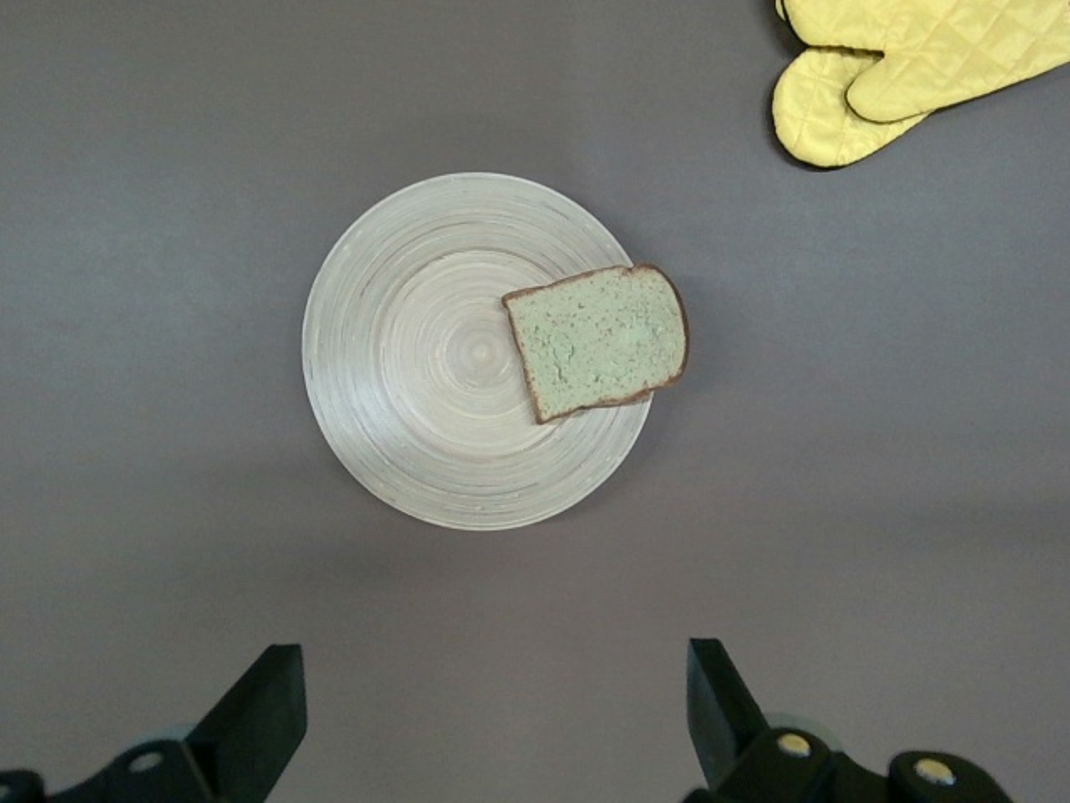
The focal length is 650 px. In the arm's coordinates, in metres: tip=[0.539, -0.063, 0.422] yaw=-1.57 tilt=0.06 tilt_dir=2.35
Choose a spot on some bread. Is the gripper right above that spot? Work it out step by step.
Bread: pixel (599, 335)
Where the gripper would land: (547, 421)
Error right in the image ≈ 0.045 m
Error up in the image ≈ 0.074 m
Image right, in the arm's axes = (cos(yaw), sin(yaw)) = (cos(-1.57), sin(-1.57)) = (0.001, -1.000)
Image up, in the arm's axes = (-sin(yaw), cos(yaw)) = (1.000, 0.001)
Move = error right × image right + error up × image up = 0.045 × (0.001, -1.000) + 0.074 × (1.000, 0.001) = (0.074, -0.045) m
Goal = tip + move = (0.539, -0.063) + (0.074, -0.045) = (0.613, -0.108) m
Length of the move = √(0.074² + (-0.045)²) = 0.087 m
Lined up (within 0.02 m)? 0.087 ≥ 0.02, so no
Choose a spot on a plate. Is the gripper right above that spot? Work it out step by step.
Plate: pixel (413, 375)
Where the gripper would land: (547, 421)
Error right in the image ≈ -0.120 m
Error up in the image ≈ 0.040 m
Image right, in the arm's axes = (cos(yaw), sin(yaw)) = (cos(-1.57), sin(-1.57)) = (0.001, -1.000)
Image up, in the arm's axes = (-sin(yaw), cos(yaw)) = (1.000, 0.001)
Move = error right × image right + error up × image up = -0.120 × (0.001, -1.000) + 0.040 × (1.000, 0.001) = (0.040, 0.120) m
Goal = tip + move = (0.539, -0.063) + (0.040, 0.120) = (0.579, 0.057) m
Length of the move = √(0.040² + 0.120²) = 0.126 m
Lined up (within 0.02 m)? 0.126 ≥ 0.02, so no
